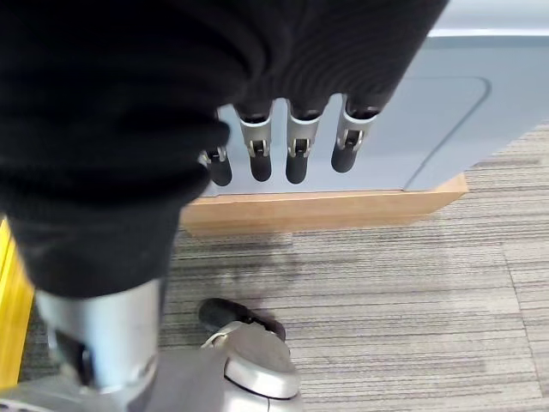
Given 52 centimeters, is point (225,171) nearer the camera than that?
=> Yes.
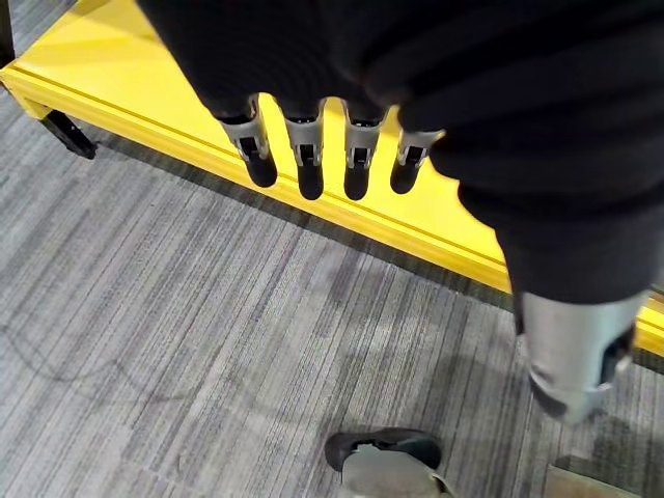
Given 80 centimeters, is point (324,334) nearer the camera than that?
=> Yes.
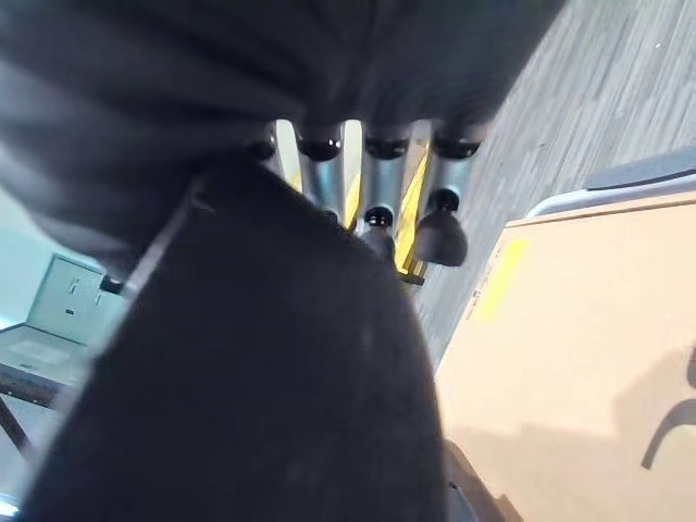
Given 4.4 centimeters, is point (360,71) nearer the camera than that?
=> No.
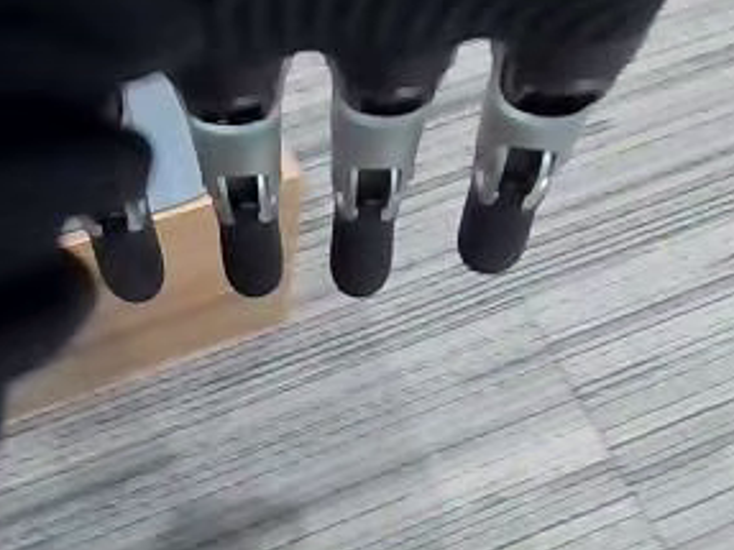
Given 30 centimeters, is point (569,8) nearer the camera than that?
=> Yes.
